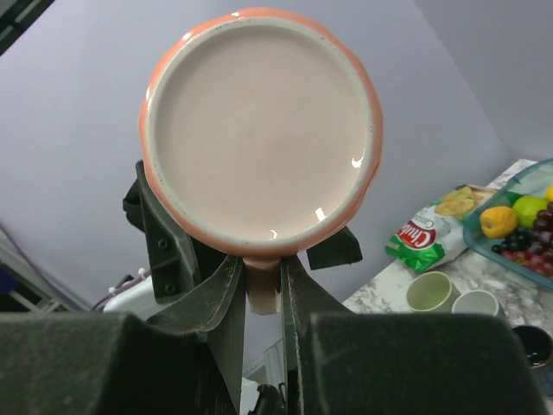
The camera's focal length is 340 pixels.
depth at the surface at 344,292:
90.8 centimetres
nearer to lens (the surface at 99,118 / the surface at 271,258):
The surface at 271,258
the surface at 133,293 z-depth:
45.0 centimetres
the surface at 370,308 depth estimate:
79.8 centimetres
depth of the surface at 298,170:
10.4 centimetres
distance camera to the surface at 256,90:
9.7 centimetres
